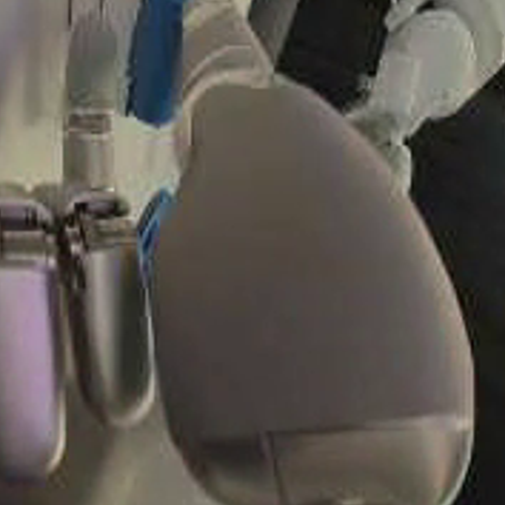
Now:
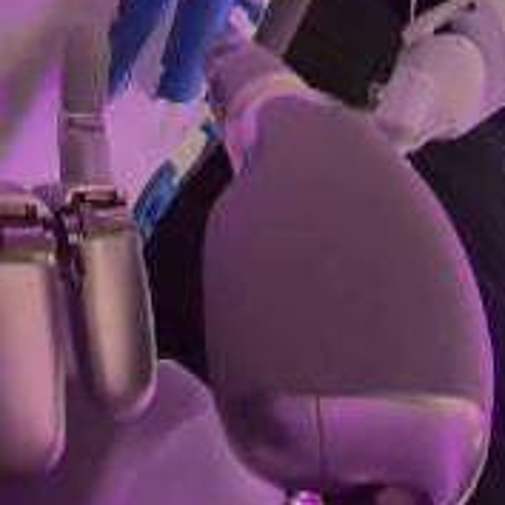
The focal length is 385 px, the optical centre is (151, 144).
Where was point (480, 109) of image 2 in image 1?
[472, 81]
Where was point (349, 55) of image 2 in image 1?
[340, 60]
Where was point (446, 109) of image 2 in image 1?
[437, 87]
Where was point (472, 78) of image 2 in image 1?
[460, 51]
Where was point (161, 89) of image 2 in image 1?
[130, 105]
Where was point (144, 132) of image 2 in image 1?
[129, 157]
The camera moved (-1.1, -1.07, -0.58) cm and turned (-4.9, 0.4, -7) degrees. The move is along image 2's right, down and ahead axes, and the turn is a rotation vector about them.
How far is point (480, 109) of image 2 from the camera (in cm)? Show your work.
Same point in image 1: (472, 81)
Lens distortion: too large to triangulate
Depth ≈ 31.0 cm
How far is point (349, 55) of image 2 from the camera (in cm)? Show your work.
Same point in image 1: (340, 60)
Lens distortion: too large to triangulate
Depth ≈ 155.2 cm
